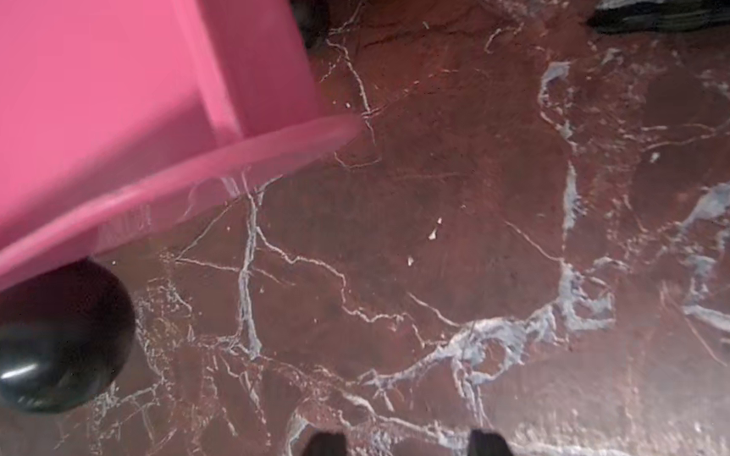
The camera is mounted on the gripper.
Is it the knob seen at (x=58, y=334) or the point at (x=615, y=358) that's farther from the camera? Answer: point at (x=615, y=358)
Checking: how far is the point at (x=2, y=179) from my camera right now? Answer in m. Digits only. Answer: 0.173
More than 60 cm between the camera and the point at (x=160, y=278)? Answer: Nope
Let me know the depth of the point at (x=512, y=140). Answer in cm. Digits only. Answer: 20.6
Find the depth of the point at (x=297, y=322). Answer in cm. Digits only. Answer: 28.3
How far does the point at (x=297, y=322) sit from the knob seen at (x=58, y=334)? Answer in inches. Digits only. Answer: 6.2
